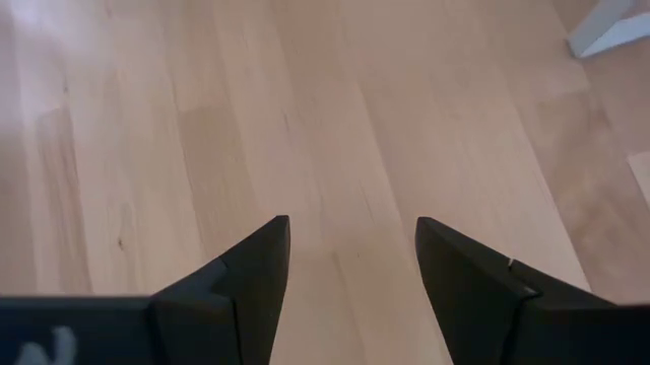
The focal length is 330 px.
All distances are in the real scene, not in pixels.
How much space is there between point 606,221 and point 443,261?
18.0 centimetres

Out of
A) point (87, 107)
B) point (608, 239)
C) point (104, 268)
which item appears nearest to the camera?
point (608, 239)

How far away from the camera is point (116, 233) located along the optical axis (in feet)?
0.828

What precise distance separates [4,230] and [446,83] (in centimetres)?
37.0

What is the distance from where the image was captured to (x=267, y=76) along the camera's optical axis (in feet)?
0.838

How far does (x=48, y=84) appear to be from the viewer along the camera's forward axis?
29.0 centimetres

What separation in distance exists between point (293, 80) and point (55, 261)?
235mm

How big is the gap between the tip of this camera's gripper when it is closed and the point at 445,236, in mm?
31

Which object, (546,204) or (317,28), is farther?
(317,28)

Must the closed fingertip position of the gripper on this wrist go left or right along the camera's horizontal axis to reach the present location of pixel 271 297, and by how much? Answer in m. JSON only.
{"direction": "left", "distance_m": 0.024}

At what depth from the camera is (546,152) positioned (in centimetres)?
21.3

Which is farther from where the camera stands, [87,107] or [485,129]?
[87,107]

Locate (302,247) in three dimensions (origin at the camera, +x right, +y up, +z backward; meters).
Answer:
(-0.016, -0.043, -0.228)

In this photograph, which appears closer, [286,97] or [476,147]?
[476,147]

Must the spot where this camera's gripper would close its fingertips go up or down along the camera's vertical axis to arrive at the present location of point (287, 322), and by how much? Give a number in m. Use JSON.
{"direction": "down", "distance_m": 0.074}

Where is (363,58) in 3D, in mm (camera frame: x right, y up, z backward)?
(28, 95, -246)

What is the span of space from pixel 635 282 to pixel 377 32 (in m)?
0.232

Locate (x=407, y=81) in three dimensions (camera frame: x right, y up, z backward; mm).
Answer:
(59, 75, -237)

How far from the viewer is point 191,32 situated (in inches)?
10.79

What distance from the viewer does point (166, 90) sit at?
0.879 ft

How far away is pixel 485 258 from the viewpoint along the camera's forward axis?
0.075m

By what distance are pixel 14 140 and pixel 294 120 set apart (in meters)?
0.252

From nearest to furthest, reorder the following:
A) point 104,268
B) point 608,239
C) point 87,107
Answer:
point 608,239
point 104,268
point 87,107

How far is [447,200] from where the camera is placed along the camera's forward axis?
21.8 cm

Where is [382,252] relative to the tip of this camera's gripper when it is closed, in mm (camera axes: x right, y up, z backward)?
(27, -27, -109)

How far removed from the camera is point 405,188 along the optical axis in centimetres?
22.3

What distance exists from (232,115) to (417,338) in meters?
0.205
